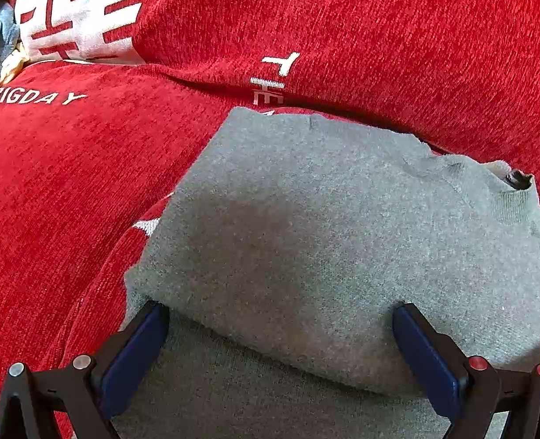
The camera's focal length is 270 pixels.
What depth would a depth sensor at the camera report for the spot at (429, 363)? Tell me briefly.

The depth at the spot at (429, 363) is 7.3cm.

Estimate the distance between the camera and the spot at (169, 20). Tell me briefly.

The depth at the spot at (169, 20) is 20.2cm.

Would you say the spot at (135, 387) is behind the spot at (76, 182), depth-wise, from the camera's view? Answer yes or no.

no

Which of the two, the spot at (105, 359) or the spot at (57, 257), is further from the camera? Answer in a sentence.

Between the spot at (105, 359) and the spot at (57, 257), the greater distance from the camera belongs to the spot at (57, 257).

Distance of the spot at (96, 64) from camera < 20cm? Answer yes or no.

no

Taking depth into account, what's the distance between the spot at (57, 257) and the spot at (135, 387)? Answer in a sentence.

The straight-line distance between the spot at (57, 257) and the spot at (135, 387) is 9.9cm.

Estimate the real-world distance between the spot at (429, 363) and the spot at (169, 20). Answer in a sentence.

Going straight from the spot at (429, 363) to the spot at (169, 20) covers 32.0cm.

